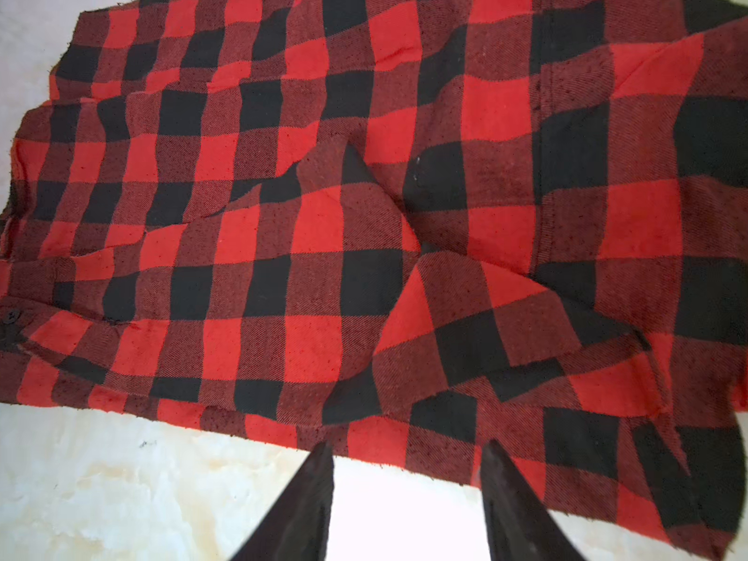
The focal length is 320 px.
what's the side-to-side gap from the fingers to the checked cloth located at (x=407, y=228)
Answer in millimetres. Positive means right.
5
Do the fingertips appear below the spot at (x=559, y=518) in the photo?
no
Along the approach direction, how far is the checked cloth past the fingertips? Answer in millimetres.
120
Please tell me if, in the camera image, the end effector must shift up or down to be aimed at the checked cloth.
up
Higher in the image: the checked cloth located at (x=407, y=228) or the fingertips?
the checked cloth located at (x=407, y=228)
